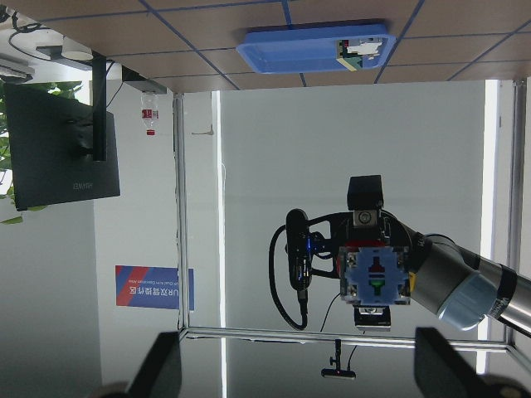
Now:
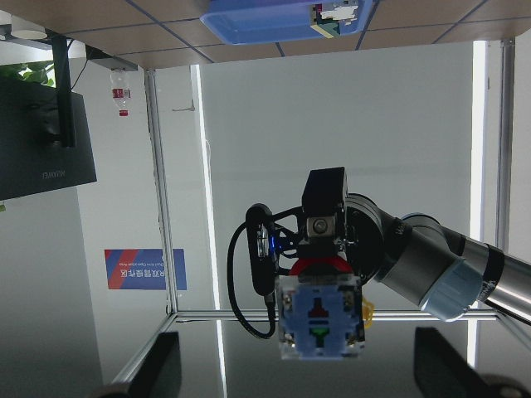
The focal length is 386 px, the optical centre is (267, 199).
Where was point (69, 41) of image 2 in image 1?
[109, 64]
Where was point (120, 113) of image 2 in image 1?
[147, 132]
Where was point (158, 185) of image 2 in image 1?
[179, 202]
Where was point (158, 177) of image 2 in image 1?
[179, 193]
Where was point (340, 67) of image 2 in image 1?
[356, 100]
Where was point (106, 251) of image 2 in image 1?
[117, 267]
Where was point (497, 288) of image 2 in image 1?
[510, 305]
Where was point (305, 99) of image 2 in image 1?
[321, 128]
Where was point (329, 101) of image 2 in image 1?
[344, 131]
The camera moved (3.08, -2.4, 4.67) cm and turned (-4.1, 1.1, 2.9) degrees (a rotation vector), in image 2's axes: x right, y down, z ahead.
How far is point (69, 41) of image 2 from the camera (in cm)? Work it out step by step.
In image 1: (109, 64)
Lens distortion: small
Corrected for the turn = (109, 64) rotated by (4.1, -1.1, -2.9) degrees = (88, 40)
Shift in x = 88 − 69 = 19 px
Pixels from centre = 88 − 267 = -179 px
Depth = (focal length × move right − pixels from centre × move ahead) / shift = (386 × 3.08 − (-179) × 4.67) / 19 = (1188.88 − (-835.93)) / 19 = 2024.81 / 19 = 106.6 cm
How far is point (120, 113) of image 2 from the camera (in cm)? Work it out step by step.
In image 1: (147, 132)
Lens distortion: small
Corrected for the turn = (147, 132) rotated by (4.1, -1.1, -2.9) degrees = (133, 109)
Shift in x = 133 − 120 = 13 px
Pixels from centre = 133 − 267 = -134 px
Depth = (focal length × move right − pixels from centre × move ahead) / shift = (386 × 3.08 − (-134) × 4.67) / 13 = (1188.88 − (-625.78)) / 13 = 1814.66 / 13 = 139.6 cm
